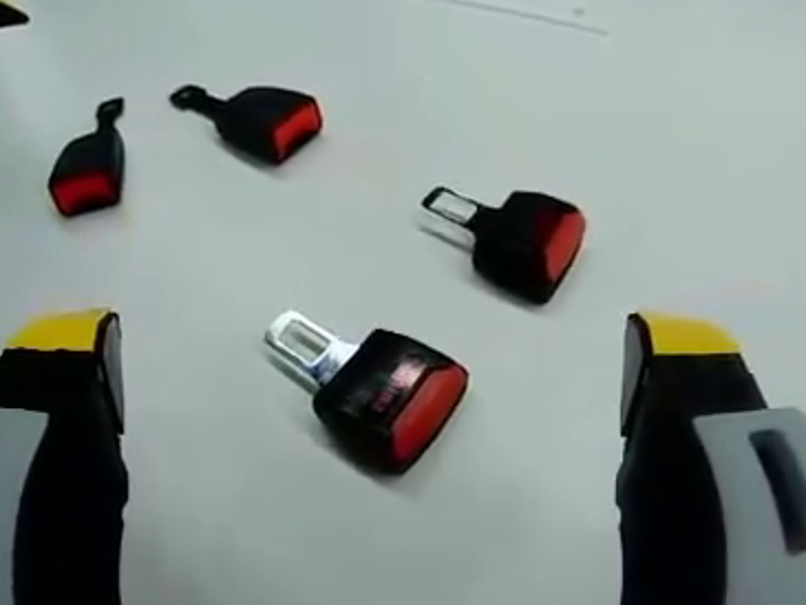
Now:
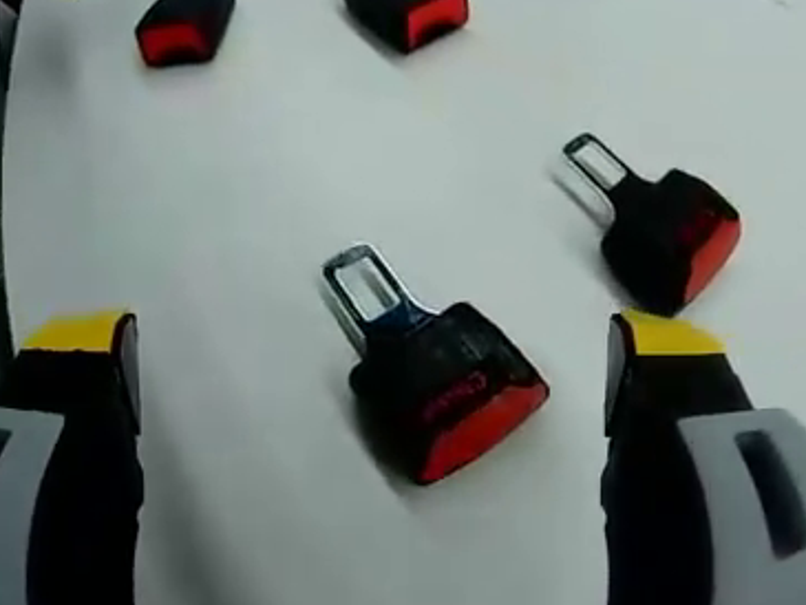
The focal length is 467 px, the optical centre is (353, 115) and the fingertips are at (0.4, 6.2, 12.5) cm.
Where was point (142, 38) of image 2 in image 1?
[55, 193]
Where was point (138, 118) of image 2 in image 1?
[70, 261]
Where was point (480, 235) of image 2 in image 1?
[375, 282]
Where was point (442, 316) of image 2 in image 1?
[365, 343]
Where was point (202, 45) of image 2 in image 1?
[108, 190]
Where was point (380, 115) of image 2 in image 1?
[270, 216]
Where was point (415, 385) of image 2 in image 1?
[362, 394]
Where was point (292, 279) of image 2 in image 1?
[238, 352]
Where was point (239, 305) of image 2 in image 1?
[203, 382]
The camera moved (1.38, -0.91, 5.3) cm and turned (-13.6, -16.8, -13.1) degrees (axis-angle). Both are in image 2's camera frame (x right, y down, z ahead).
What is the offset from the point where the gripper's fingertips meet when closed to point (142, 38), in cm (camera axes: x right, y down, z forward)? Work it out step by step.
Same point in image 1: (55, 193)
Lens distortion: too large to triangulate
Depth ≈ 26.9 cm
Right of the camera ≈ -13.2 cm
Down from the camera ≈ -4.8 cm
Offset = (right, down, depth) − fingertips = (-13.2, -4.8, 26.9) − (0.4, 6.2, 12.5) = (-13.6, -11.0, 14.4) cm
Between the fingers? no
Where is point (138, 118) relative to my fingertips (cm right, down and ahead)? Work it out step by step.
Same point in image 1: (70, 261)
Lens distortion: too large to triangulate
Depth ≈ 25.3 cm
Right of the camera ≈ -12.6 cm
Down from the camera ≈ 0.2 cm
Offset = (right, down, depth) − fingertips = (-12.6, 0.2, 25.3) − (0.4, 6.2, 12.5) = (-13.0, -6.0, 12.8) cm
Between the fingers? no
